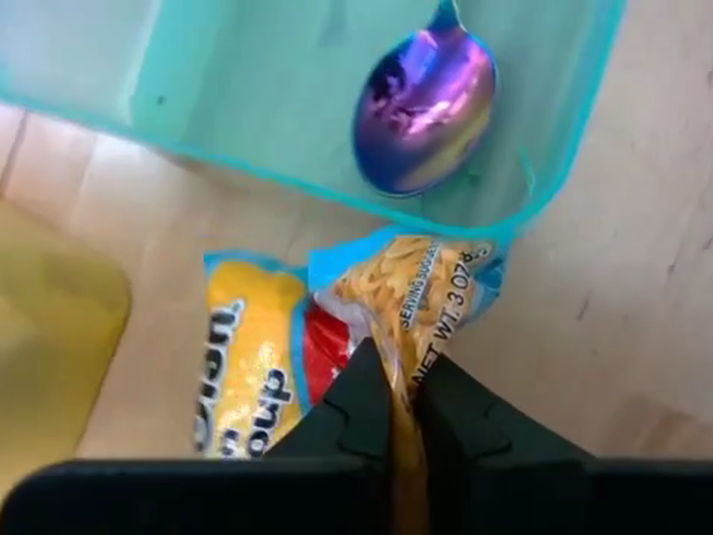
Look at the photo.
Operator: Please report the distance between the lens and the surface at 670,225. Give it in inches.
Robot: 5.5 in
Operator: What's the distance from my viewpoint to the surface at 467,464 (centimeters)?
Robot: 6.1 cm
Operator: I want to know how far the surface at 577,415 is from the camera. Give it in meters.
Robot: 0.141 m
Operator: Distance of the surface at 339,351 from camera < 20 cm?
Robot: Yes
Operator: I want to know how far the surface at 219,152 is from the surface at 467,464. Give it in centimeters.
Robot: 16.0 cm
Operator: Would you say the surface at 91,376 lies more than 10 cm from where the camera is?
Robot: Yes
